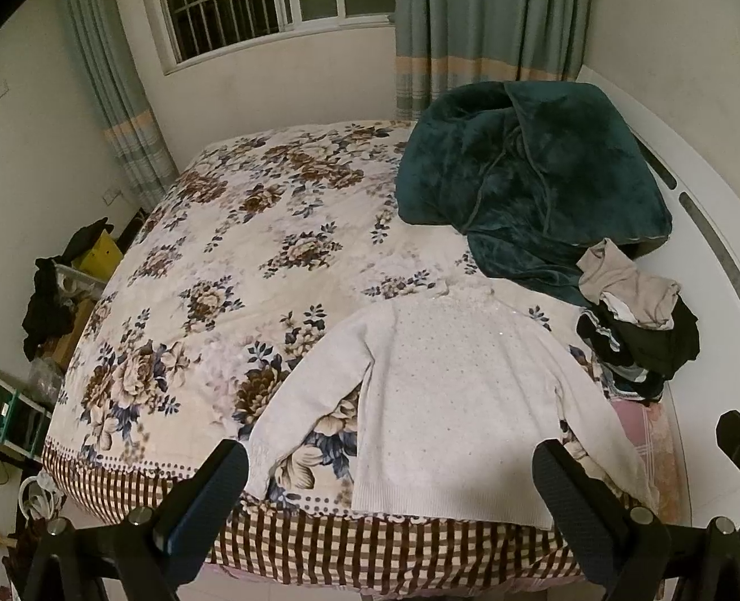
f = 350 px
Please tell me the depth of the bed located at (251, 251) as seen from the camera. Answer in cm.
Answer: 104.7 centimetres
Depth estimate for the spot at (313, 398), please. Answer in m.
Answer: 0.723 metres
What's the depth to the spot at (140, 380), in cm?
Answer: 78.3 centimetres
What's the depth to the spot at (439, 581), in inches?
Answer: 18.5 inches
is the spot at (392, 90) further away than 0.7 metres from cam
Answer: yes
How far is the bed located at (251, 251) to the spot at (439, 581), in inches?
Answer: 39.8 inches
